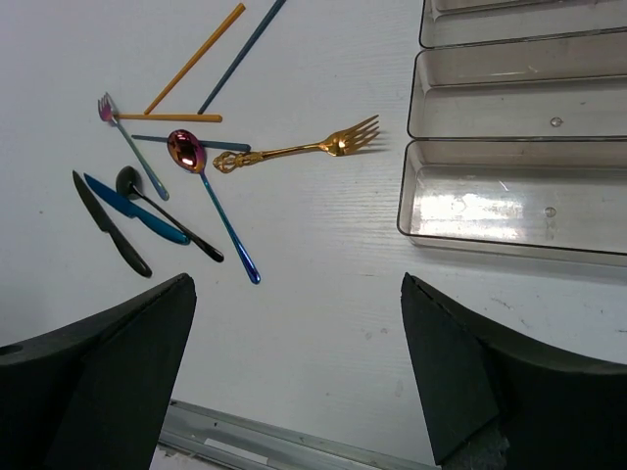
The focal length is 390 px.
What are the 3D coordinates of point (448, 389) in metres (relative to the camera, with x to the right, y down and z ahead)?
(0.035, 0.038, 0.099)

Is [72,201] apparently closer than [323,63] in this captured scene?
No

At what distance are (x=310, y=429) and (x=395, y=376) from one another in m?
0.099

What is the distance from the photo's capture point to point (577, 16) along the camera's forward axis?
12.95 inches

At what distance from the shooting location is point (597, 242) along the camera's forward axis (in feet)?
0.982

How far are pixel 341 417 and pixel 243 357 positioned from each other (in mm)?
117

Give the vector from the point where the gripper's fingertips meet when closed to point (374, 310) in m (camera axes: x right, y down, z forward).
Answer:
(0.063, 0.049, 0.209)

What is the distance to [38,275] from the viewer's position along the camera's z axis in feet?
1.774

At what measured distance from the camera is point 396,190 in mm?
368

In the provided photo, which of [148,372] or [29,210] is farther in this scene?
[29,210]

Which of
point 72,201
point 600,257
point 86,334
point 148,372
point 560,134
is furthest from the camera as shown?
point 72,201

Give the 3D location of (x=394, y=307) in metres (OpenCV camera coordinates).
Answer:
(0.074, 0.062, 0.352)

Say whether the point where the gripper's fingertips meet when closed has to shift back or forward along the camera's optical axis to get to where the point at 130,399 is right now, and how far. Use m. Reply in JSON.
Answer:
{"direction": "back", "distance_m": 0.052}

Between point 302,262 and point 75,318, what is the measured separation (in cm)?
33.0

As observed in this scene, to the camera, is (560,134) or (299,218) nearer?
(560,134)

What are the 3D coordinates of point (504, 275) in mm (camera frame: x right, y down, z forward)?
(160, 29, 322)

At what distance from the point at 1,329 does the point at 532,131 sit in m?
0.720

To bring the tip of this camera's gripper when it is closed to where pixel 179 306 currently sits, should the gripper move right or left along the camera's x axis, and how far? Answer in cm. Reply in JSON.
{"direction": "left", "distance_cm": 4.0}

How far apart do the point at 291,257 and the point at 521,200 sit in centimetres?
21.9

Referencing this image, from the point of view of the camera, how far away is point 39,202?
565mm

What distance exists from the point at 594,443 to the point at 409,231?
1.015 ft

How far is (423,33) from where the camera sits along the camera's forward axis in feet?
1.246

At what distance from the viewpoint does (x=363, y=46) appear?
403 mm

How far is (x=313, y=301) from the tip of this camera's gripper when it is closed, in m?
0.236

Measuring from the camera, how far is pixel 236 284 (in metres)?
0.418

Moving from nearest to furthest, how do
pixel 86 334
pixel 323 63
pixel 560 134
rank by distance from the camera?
pixel 86 334, pixel 560 134, pixel 323 63

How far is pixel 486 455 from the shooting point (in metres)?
0.079
